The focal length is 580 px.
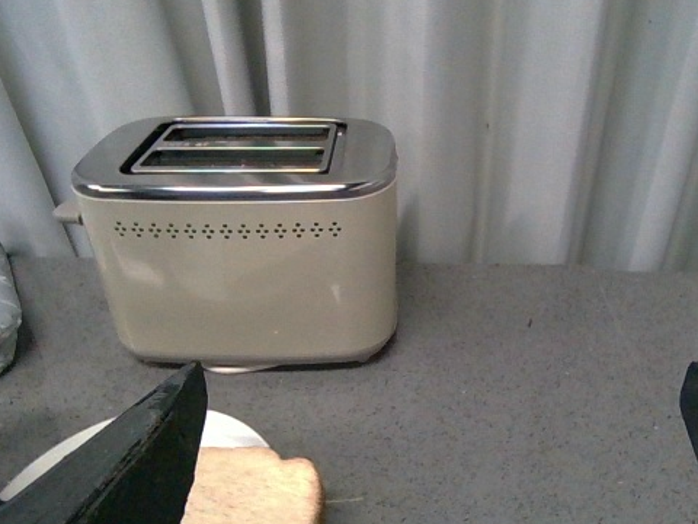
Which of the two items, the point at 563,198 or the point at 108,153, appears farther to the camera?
the point at 563,198

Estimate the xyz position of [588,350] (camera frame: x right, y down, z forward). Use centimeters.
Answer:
(21.9, 8.1, 51.8)

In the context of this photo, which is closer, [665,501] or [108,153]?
[665,501]

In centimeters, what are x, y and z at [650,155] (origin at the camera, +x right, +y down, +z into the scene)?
(31.5, -11.2, 58.1)

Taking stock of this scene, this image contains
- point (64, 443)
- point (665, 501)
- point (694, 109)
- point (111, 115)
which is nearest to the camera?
point (665, 501)

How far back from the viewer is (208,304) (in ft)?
1.53

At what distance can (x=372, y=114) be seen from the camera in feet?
2.05

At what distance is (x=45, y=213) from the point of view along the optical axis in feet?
2.21

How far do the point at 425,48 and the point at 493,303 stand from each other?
26.0 centimetres

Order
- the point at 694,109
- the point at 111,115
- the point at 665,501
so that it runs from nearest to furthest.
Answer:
the point at 665,501, the point at 694,109, the point at 111,115

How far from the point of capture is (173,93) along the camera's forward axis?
0.58m

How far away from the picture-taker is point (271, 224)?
424mm

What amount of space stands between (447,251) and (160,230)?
1.152ft

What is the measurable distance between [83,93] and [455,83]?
381mm

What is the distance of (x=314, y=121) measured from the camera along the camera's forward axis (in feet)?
1.70

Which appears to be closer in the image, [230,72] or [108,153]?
[108,153]

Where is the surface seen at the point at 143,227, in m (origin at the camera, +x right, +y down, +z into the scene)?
(-0.150, -0.025, 0.433)

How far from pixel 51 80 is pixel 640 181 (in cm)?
63.3

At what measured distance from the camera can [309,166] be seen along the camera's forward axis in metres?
0.44

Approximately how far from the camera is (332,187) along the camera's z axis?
41.1cm

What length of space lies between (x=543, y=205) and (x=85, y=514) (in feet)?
1.99

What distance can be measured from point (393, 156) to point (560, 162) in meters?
0.22

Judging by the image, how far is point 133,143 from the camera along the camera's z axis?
0.48 metres
